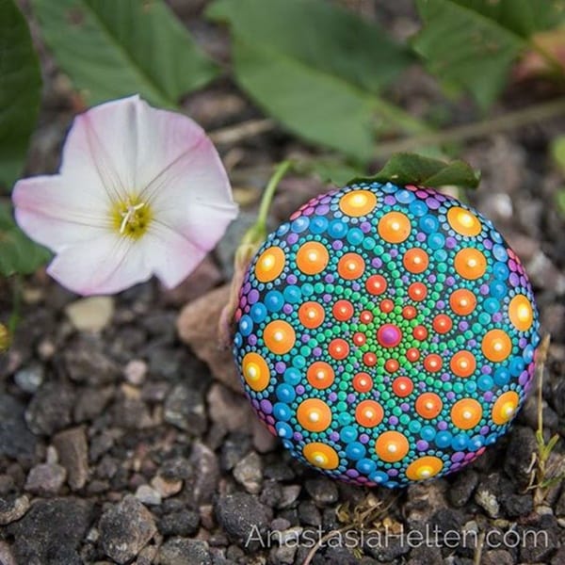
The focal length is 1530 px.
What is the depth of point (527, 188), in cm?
24.4
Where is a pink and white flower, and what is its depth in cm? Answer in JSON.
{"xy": [127, 200], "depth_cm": 20.2}
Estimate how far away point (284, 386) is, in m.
0.19
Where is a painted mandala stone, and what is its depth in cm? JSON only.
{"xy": [387, 335], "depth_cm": 18.9}
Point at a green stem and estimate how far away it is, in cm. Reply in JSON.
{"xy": [270, 194], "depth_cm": 21.2}
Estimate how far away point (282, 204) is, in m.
0.24
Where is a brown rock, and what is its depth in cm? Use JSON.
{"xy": [207, 335], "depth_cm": 21.6}
